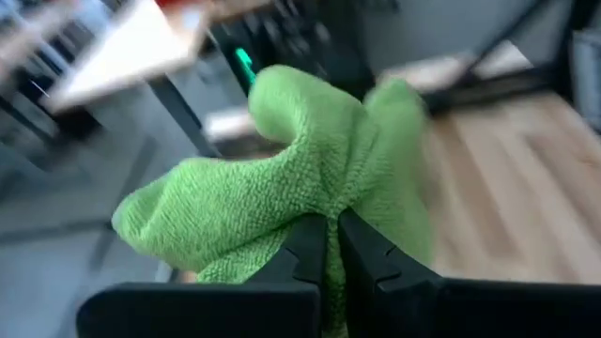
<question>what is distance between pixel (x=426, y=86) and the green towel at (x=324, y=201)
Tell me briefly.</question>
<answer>Pixel (x=426, y=86) and the green towel at (x=324, y=201) sit about 0.646 m from each other.</answer>
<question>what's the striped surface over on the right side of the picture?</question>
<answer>a wooden tabletop</answer>
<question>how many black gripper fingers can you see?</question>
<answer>two</answer>
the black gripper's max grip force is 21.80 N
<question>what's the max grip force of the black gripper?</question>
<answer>21.80 N</answer>
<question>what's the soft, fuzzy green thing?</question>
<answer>a towel</answer>
